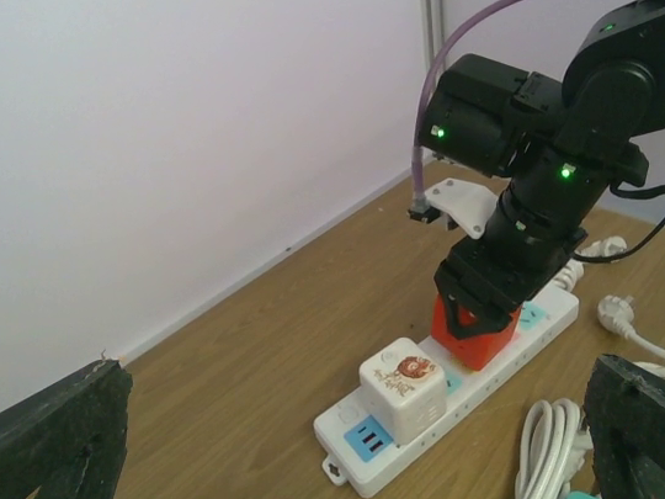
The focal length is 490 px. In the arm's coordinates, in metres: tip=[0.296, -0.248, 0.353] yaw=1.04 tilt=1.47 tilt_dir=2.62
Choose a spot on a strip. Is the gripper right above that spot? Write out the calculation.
Strip: at (366, 456)
Spot straight below the gripper: below the picture
Error right in the picture ≈ -0.032 m
Error up in the picture ≈ 0.176 m
Picture right, in the arm's axes = (cos(yaw), sin(yaw)) = (cos(1.04), sin(1.04)) = (0.506, 0.862)
Picture up, in the arm's axes = (-sin(yaw), cos(yaw)) = (-0.862, 0.506)
Move = error right × picture right + error up × picture up = -0.032 × (0.506, 0.862) + 0.176 × (-0.862, 0.506) = (-0.168, 0.061) m
Goal = tip + move = (0.296, -0.248) + (-0.168, 0.061) = (0.128, -0.187) m
Distance to move = √((-0.168)² + 0.061²) = 0.179 m
Lined up (within 0.02 m)? 0.179 ≥ 0.02, so no
